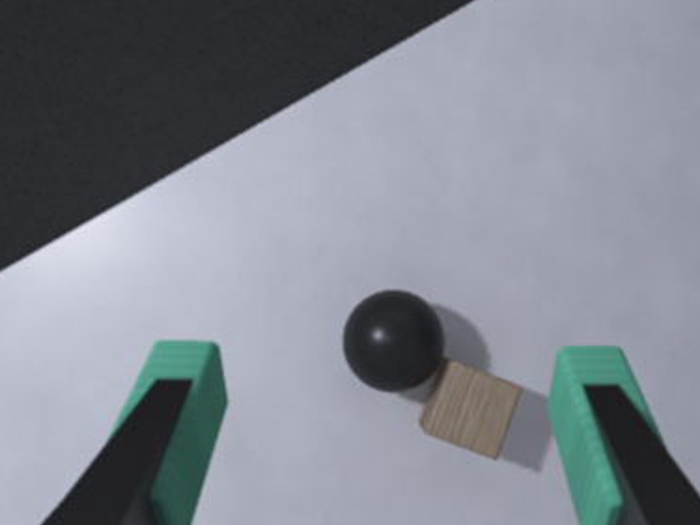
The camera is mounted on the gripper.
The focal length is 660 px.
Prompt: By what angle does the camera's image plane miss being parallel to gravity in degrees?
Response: ~86°

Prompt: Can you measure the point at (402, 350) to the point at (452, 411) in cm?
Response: ~5.4cm

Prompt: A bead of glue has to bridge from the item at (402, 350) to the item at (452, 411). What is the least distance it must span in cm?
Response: ~0.4cm

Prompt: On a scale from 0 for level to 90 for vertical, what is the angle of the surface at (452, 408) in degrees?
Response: ~0°

